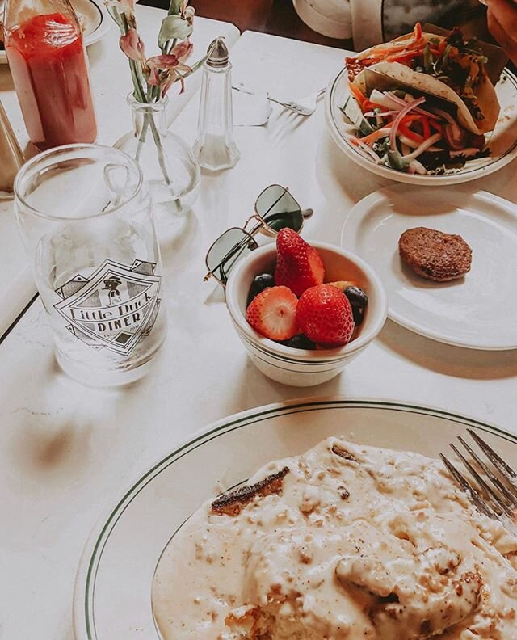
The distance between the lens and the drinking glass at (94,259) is 63cm.
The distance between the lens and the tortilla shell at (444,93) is 80cm.
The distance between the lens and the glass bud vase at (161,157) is 72cm.
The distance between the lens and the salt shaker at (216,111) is 76cm.
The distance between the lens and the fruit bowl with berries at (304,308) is 59cm.
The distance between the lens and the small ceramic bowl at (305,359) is 58cm.
